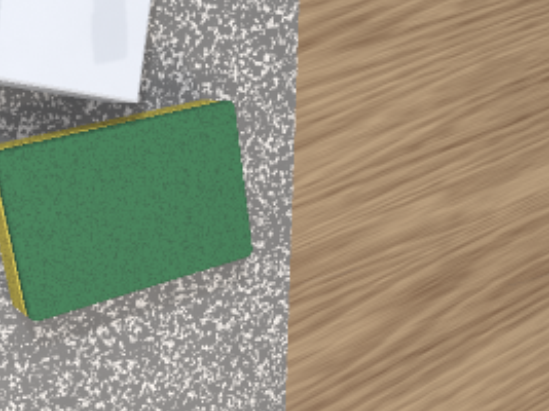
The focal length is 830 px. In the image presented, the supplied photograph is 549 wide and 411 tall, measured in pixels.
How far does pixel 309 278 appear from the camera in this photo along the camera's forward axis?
438 millimetres

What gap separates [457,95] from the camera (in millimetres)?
479

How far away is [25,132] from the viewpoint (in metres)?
0.342

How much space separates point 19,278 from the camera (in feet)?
1.061

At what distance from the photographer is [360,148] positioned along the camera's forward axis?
0.446 meters

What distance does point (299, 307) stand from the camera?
437 millimetres
